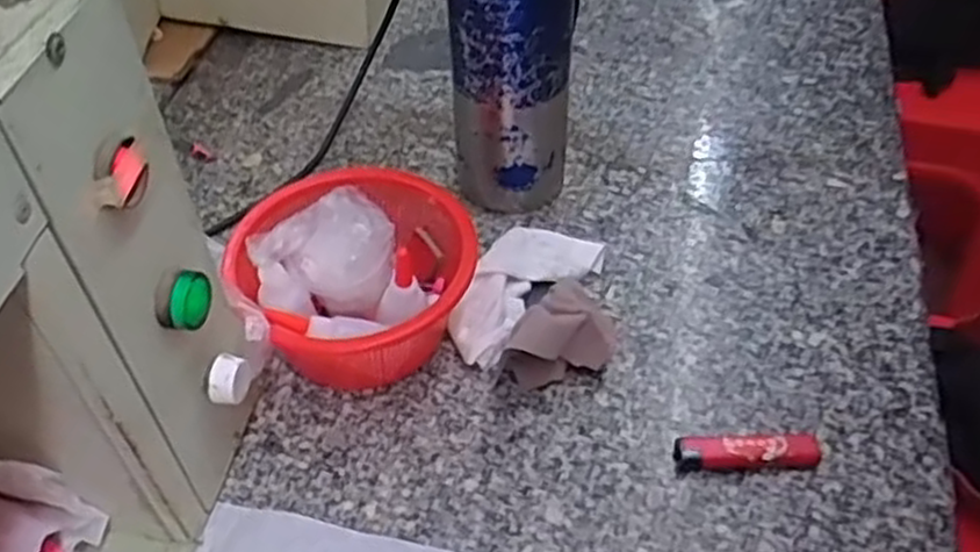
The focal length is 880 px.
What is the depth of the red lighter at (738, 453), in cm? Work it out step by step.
Opposite edges: (673, 455), (822, 451)
Physical size ≈ 8.3 cm
Size in the image = √((822 − 673)² + (455 − 451)²) = 149 px
Depth = focal length × physical size / size in the image = 880 × 8.3 / 149 = 49.0 cm
